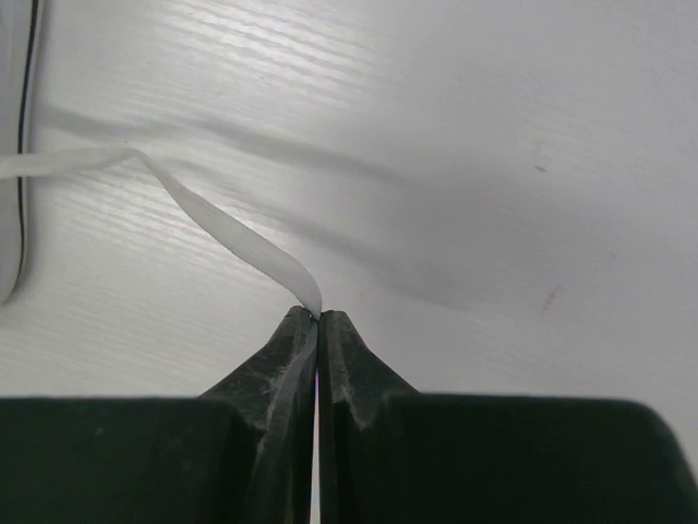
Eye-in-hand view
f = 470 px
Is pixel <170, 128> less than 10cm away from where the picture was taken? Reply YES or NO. NO
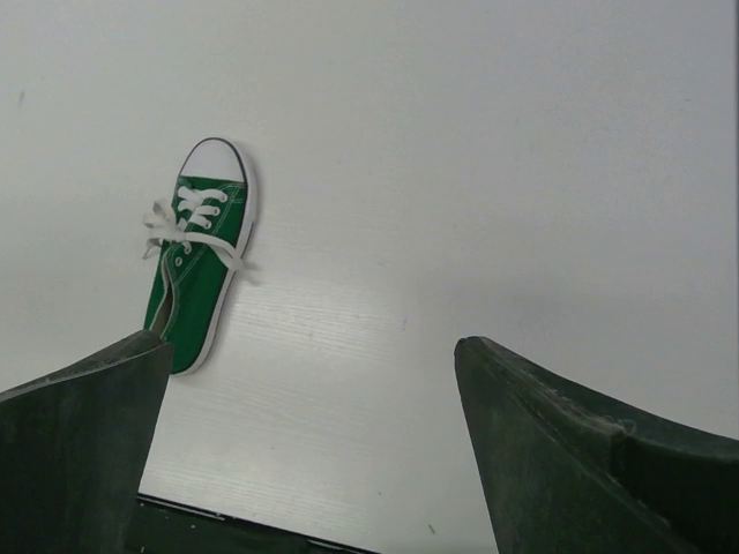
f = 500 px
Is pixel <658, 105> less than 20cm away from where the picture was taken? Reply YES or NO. NO
